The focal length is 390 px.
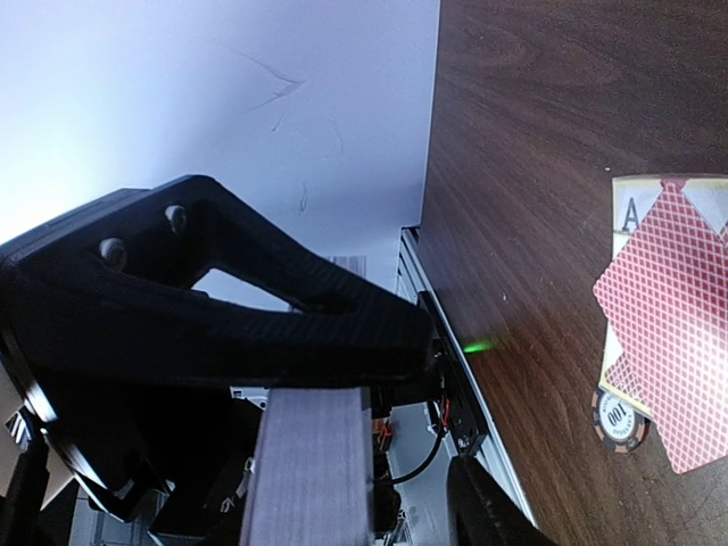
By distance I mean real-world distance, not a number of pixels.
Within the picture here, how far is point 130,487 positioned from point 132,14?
1.492 ft

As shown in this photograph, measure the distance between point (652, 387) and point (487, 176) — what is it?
20.6cm

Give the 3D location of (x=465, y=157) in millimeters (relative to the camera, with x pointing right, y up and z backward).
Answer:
(83, 98, -318)

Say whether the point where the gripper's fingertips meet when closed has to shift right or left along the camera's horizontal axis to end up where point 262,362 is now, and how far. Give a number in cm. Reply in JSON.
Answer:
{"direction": "left", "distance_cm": 1.9}

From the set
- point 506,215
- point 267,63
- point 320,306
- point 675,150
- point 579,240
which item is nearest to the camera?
point 320,306

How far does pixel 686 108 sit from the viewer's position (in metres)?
0.104

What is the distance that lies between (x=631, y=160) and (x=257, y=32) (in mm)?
382

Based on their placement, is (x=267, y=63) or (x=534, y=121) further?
(x=267, y=63)

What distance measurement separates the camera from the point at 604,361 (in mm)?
145

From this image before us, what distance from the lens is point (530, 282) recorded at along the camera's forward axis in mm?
239

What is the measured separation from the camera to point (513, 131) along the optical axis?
23.6 centimetres

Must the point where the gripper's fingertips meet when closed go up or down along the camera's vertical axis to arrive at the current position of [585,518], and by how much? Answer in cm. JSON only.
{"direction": "down", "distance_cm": 9.3}

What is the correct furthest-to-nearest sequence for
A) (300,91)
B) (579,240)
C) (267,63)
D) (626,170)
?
1. (300,91)
2. (267,63)
3. (579,240)
4. (626,170)

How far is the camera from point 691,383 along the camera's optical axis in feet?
0.315

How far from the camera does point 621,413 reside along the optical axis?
15.0 centimetres

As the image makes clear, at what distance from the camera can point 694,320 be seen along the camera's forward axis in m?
0.096

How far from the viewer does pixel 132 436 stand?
0.086 metres

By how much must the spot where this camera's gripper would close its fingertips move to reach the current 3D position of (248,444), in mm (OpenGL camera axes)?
(-45, -8, -33)

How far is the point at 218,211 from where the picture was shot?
8.8 cm

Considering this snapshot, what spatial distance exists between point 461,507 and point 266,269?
0.076m

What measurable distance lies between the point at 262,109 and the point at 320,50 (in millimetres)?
97

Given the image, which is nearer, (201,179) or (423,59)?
(201,179)

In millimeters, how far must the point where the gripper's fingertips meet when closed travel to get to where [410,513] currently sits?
675

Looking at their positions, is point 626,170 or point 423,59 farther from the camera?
point 423,59

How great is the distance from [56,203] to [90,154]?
115 millimetres

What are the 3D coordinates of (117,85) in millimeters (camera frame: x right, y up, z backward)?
(-300, 220, -355)

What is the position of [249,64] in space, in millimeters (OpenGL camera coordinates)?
(-134, 230, -375)
